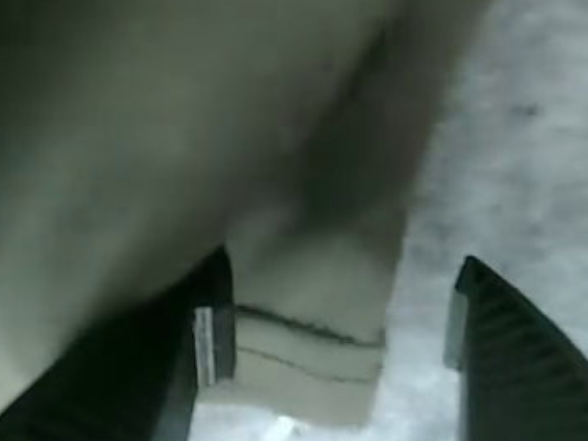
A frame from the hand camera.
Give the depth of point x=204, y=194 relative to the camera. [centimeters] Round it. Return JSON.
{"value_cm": 12}

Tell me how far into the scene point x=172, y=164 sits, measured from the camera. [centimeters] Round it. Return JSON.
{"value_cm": 11}

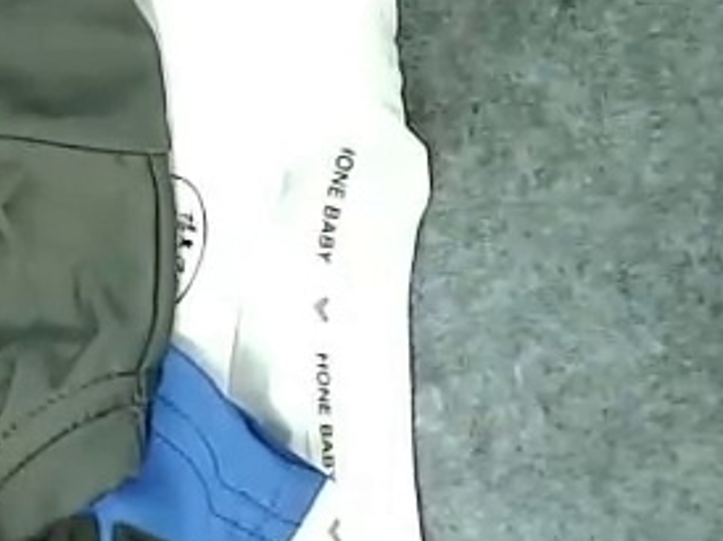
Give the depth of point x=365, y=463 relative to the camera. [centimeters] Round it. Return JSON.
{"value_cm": 26}

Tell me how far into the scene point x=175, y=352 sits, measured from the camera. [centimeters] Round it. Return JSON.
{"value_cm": 26}

